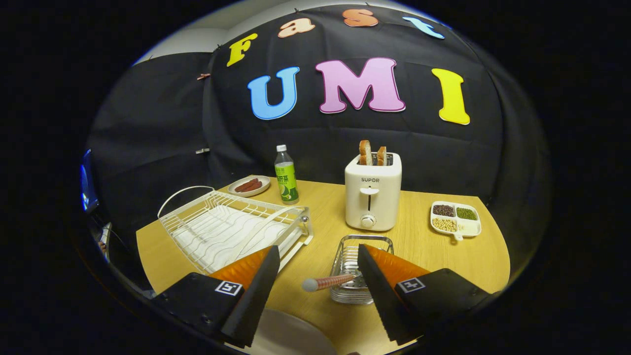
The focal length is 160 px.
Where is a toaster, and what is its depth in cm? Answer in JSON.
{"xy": [371, 180], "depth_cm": 29.4}
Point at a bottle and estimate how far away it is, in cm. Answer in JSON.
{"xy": [283, 164], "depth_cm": 46.3}
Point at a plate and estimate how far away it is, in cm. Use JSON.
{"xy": [263, 179], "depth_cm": 73.2}
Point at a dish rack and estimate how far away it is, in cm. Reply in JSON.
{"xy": [224, 226], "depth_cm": 39.0}
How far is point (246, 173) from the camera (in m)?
0.936
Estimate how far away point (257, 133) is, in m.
0.769
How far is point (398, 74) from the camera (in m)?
0.425
